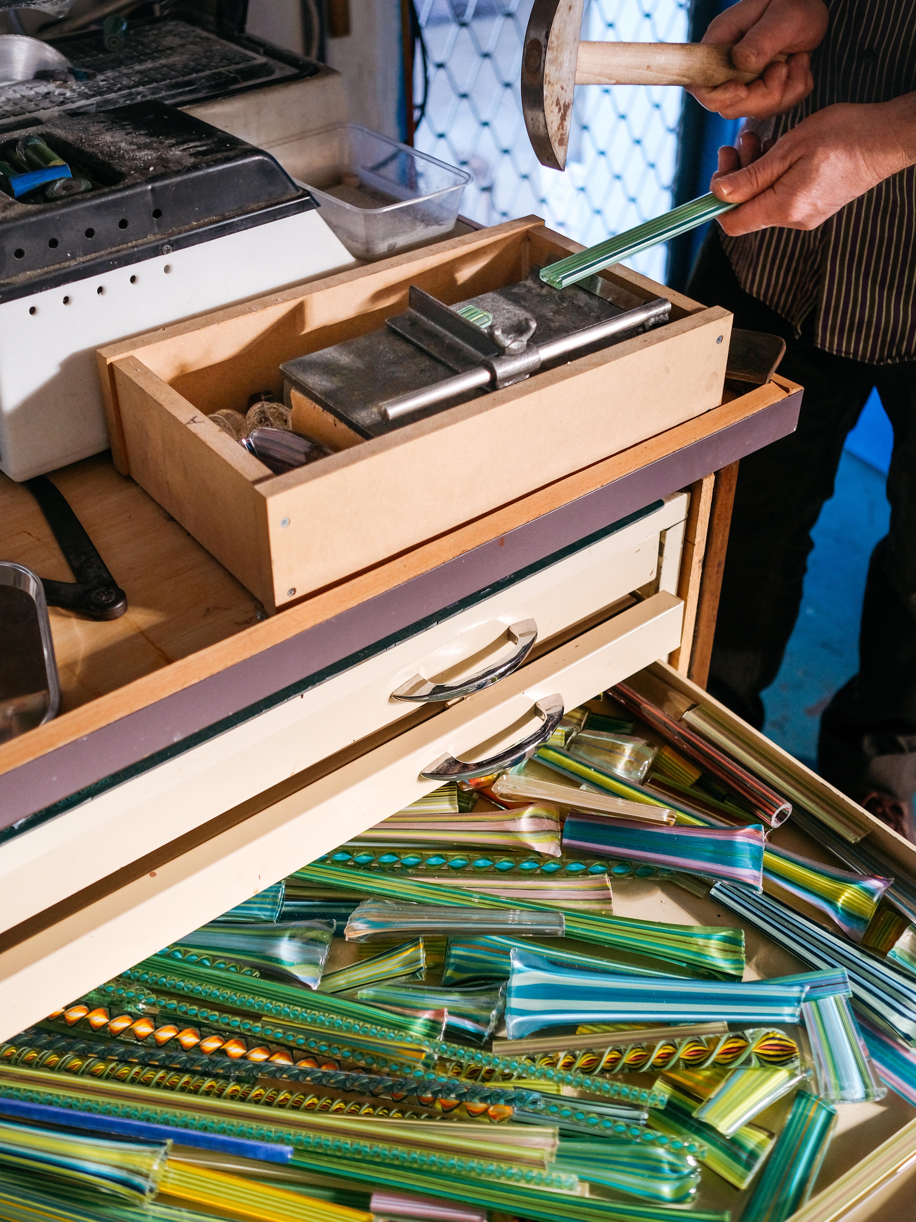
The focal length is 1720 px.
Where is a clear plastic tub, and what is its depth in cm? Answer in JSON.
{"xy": [374, 187], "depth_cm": 144.2}
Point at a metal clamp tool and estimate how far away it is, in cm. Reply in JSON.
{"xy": [506, 356], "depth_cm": 110.2}
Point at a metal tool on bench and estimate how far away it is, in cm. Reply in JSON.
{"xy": [457, 352], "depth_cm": 113.0}
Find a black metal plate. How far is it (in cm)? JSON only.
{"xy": [414, 368], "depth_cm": 112.3}
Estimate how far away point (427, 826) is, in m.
1.28
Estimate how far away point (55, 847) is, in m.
1.01
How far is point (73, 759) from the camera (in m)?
0.96
